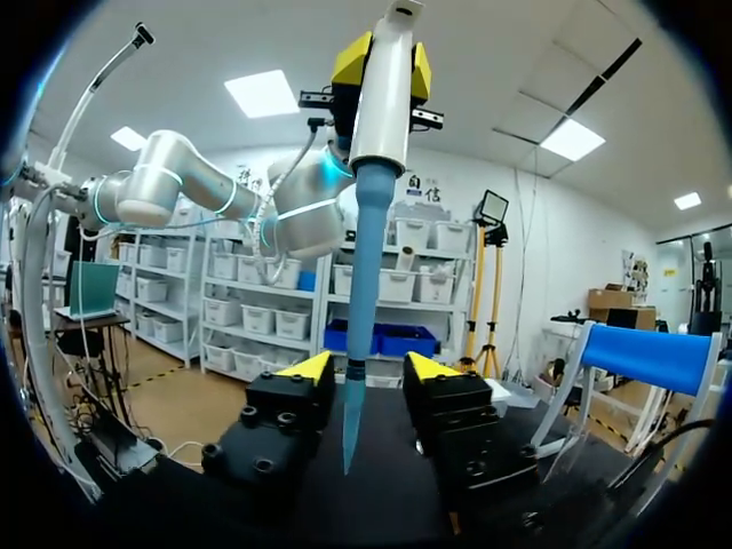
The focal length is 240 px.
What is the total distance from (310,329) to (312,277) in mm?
479

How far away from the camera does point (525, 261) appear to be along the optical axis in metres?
2.321

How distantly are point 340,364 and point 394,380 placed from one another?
1.723ft

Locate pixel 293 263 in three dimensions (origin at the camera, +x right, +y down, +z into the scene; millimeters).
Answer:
(-602, -30, 1813)

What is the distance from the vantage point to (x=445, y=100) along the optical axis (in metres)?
1.627

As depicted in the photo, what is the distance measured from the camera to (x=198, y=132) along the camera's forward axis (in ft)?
6.766

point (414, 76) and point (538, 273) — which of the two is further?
point (538, 273)

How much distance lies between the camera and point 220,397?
1476 millimetres

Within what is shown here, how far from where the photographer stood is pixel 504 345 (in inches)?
87.60

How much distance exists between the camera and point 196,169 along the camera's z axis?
1.209 feet

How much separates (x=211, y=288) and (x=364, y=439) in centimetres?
254.5

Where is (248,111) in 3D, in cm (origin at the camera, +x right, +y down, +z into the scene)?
(-121.6, -155.3, 180.9)

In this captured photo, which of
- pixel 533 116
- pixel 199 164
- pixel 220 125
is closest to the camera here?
pixel 199 164

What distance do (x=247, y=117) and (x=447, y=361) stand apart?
10.050 feet

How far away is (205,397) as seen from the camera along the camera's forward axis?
4.593 ft

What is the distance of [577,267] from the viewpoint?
2287 mm

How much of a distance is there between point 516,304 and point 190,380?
3365 millimetres

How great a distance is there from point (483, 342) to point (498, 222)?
4.093 ft

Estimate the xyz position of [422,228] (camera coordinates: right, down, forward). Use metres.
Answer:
(0.413, -0.313, 1.883)

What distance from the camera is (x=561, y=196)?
2389mm

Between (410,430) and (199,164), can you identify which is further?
(410,430)

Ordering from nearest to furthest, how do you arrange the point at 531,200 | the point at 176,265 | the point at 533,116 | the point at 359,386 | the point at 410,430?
the point at 359,386 → the point at 410,430 → the point at 533,116 → the point at 176,265 → the point at 531,200
